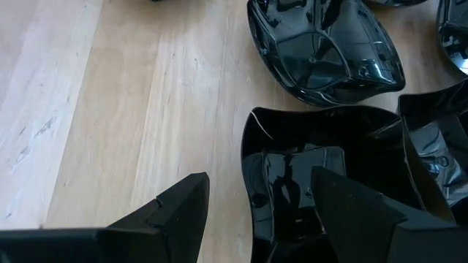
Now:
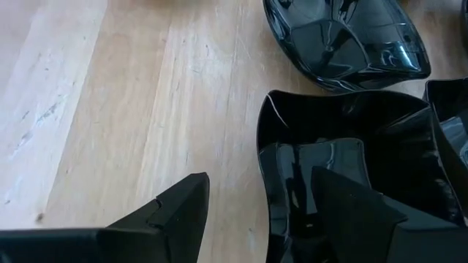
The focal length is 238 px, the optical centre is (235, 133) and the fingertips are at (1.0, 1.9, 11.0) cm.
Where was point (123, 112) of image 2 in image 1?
[117, 125]
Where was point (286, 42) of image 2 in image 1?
[271, 55]
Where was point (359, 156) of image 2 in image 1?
[340, 163]
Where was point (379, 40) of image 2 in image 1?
[357, 57]
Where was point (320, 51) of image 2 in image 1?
[304, 63]
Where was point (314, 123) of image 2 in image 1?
[296, 137]
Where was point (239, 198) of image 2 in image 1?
[229, 206]
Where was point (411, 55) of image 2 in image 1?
[385, 72]
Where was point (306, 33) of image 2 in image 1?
[291, 46]
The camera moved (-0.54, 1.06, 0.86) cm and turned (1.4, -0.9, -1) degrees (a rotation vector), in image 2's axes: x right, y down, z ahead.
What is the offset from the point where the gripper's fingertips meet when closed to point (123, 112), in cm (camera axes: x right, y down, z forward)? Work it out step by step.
Same point in image 1: (117, 125)
Lens distortion: small
Without the rotation = (117, 125) rotated by (-1.4, 0.9, 1) degrees = (122, 129)
Parallax in y = 129 - 112 = 17 px
Pixels from centre = 129 - 133 = -4 px
Depth = (focal length * move down - pixels from centre * move ahead) / parallax = (238 * 1.06 - (-4) * 0.86) / 17 = (252.28 - (-3.44)) / 17 = 255.72 / 17 = 15.0 cm
Right of the camera = (x - centre x) * depth / focal length = (123 - 235) * 15.0 / 238 = -7.1 cm
Down from the camera = (y - centre y) * depth / focal length = (112 - 133) * 15.0 / 238 = -1.3 cm
From the fingertips = (right, down, depth) - fingertips = (-7.1, -1.3, 15.0) - (1.0, 1.9, 11.0) = (-8.1, -3.2, 4.0) cm
Between the fingers? no
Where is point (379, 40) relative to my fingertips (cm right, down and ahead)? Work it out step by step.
Same point in image 1: (357, 57)
Lens distortion: small
Without the rotation = (357, 57) rotated by (-1.4, 0.9, 1) degrees = (362, 65)
Parallax in y = 65 - 40 = 25 px
Pixels from centre = 65 - 133 = -68 px
Depth = (focal length * move down - pixels from centre * move ahead) / parallax = (238 * 1.06 - (-68) * 0.86) / 25 = (252.28 - (-58.48)) / 25 = 310.76 / 25 = 12.4 cm
Right of the camera = (x - centre x) * depth / focal length = (379 - 235) * 12.4 / 238 = 7.5 cm
Down from the camera = (y - centre y) * depth / focal length = (40 - 133) * 12.4 / 238 = -4.8 cm
From the fingertips = (right, down, depth) - fingertips = (7.5, -4.8, 12.4) - (1.0, 1.9, 11.0) = (6.5, -6.7, 1.4) cm
Between the fingers? no
